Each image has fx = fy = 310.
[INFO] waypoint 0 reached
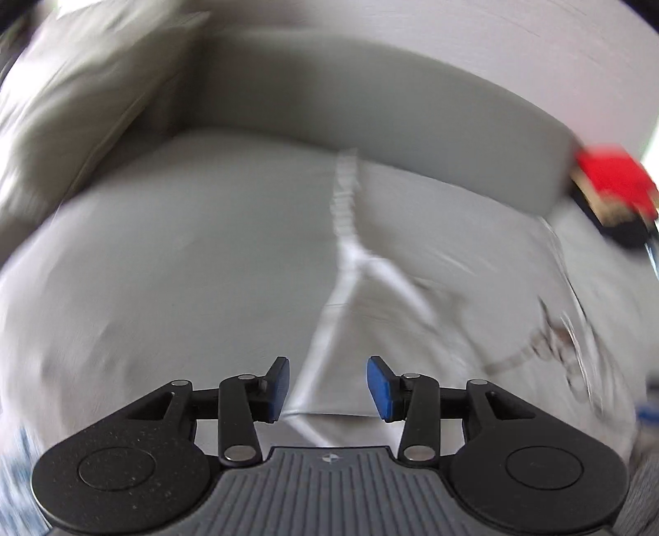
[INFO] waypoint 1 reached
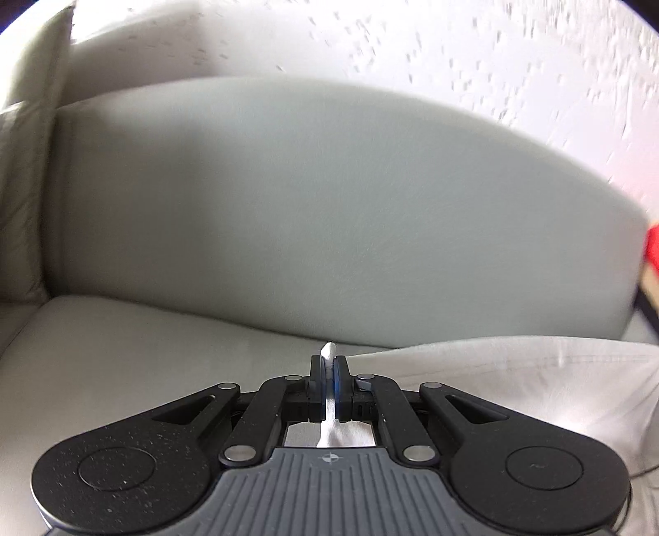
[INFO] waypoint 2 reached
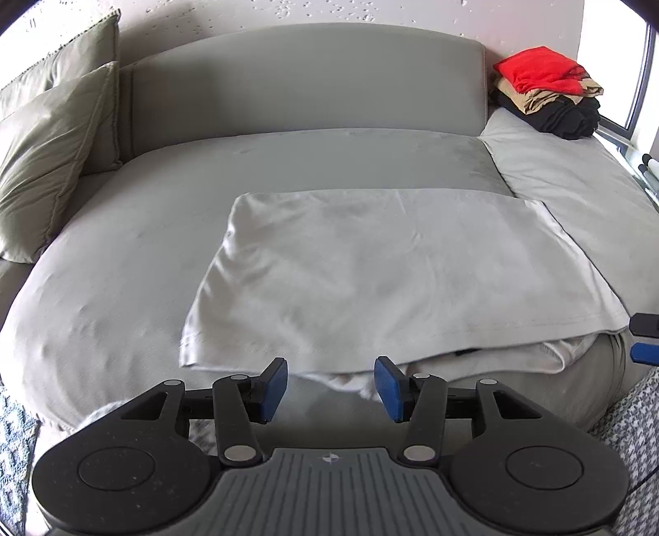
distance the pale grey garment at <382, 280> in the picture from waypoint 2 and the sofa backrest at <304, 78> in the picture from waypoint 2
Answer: I'd say 51.0 centimeters.
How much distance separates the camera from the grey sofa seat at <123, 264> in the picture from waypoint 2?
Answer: Approximately 29.6 centimeters.
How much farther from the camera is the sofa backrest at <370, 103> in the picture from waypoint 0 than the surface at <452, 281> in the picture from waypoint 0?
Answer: The sofa backrest at <370, 103> in the picture from waypoint 0 is 17.6 centimeters farther back.
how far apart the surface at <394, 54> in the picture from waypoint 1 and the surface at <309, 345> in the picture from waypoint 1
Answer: Roughly 37.9 centimeters in a straight line.
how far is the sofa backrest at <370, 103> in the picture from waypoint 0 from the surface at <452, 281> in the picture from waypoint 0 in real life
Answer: The distance is about 40.2 centimeters.
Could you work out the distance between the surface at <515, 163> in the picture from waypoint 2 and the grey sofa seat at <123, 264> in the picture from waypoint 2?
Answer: approx 63.9 centimeters
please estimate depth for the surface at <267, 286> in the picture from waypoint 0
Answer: Close to 27.6 centimeters.
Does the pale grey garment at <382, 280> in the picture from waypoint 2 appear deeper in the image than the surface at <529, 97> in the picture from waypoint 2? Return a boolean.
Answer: false
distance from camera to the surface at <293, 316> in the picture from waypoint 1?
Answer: Roughly 31.7 centimeters from the viewpoint.
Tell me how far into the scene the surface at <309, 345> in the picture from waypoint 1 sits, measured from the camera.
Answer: The camera is 31.0 centimeters from the surface at <309, 345> in the picture from waypoint 1.
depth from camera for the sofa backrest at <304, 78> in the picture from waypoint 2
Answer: Depth: 51.8 centimeters.
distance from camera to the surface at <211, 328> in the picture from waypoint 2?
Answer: 21.2 centimeters from the camera.
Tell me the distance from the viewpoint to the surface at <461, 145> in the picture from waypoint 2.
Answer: That's 49.6 centimeters.
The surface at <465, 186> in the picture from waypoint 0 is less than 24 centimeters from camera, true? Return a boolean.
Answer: false
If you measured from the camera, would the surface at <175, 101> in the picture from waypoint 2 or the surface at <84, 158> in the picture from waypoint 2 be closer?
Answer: The surface at <84, 158> in the picture from waypoint 2 is the nearer one.
